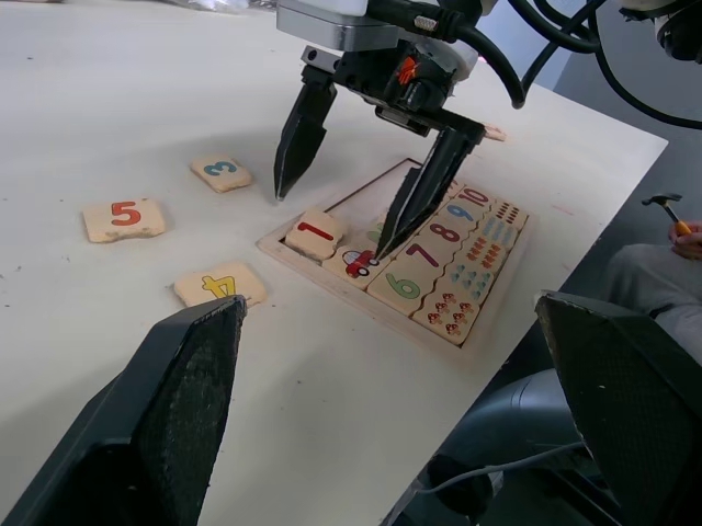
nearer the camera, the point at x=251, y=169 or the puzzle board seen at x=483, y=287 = puzzle board seen at x=483, y=287
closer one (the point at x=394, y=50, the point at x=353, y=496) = point at x=353, y=496
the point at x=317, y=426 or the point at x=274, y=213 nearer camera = point at x=317, y=426
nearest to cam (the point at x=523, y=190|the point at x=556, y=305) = point at x=556, y=305
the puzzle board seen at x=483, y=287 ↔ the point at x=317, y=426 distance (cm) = 13.8
